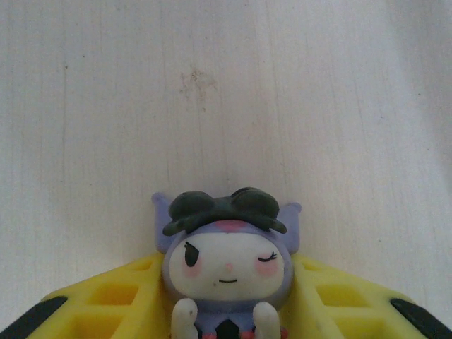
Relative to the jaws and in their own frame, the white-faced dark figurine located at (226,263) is 0.001 m to the left, 0.025 m up and 0.022 m back.
